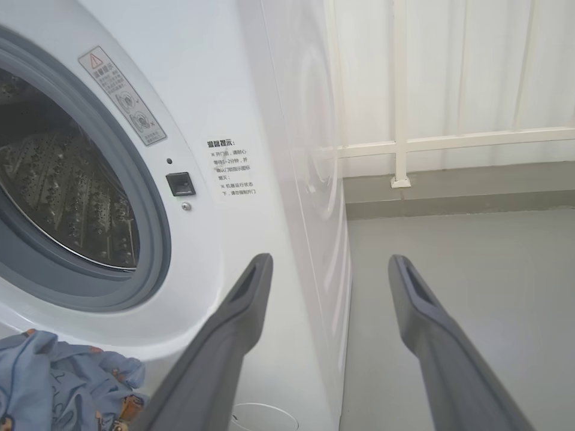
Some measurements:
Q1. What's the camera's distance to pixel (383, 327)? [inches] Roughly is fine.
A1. Its depth is about 25 in.

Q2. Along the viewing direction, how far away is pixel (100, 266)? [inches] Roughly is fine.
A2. Roughly 19 in.

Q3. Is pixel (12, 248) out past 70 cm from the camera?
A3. Nope

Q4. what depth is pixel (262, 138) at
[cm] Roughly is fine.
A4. Approximately 22 cm.

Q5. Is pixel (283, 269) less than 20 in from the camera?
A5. Yep

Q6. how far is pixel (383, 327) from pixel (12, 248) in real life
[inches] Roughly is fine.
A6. Somewhere around 26 in.

